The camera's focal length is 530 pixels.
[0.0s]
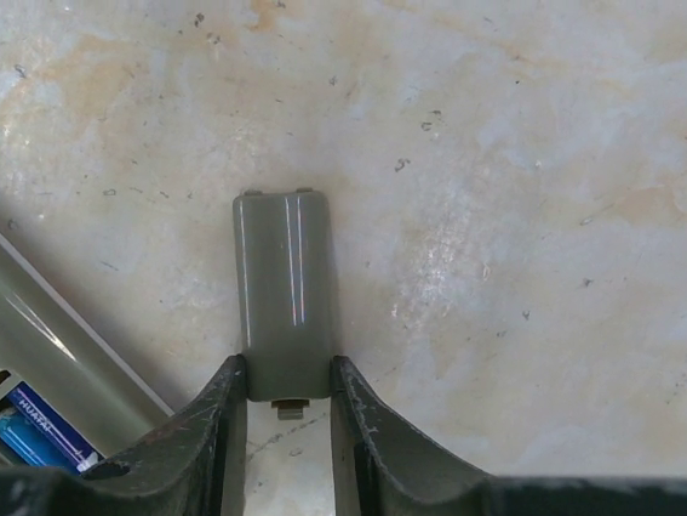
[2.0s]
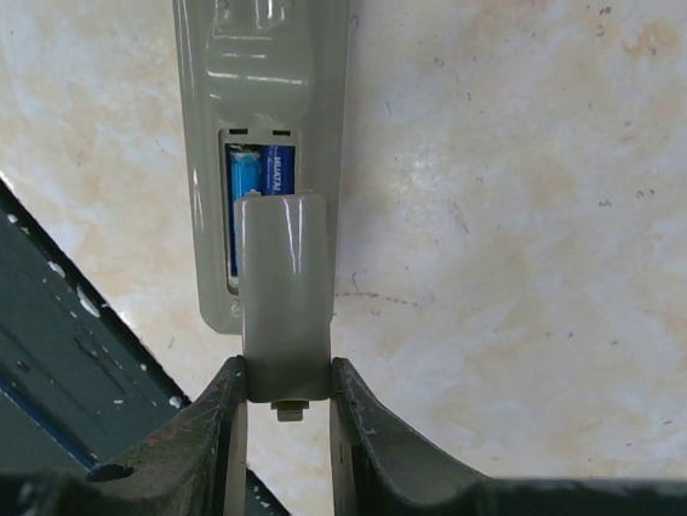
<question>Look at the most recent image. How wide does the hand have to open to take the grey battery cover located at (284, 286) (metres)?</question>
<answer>0.024m</answer>
